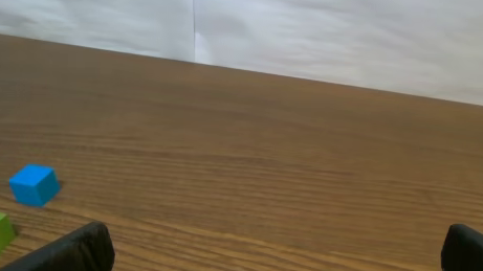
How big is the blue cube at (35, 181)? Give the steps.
Real size ~ 4.0 cm
Opposite edges: (35, 164), (35, 206)
Apparent size = 206 - 164 = 42 px
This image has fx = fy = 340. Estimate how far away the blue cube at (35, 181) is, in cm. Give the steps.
Distance from the camera = focal length * real size / apparent size = 340 * 4.0 / 42 = 32.4 cm
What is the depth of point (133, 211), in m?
0.328
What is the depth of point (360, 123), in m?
0.515
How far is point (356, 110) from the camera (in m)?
0.550
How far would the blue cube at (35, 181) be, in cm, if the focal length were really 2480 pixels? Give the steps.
Distance from the camera = focal length * real size / apparent size = 2480 * 4.0 / 42 = 236.2 cm
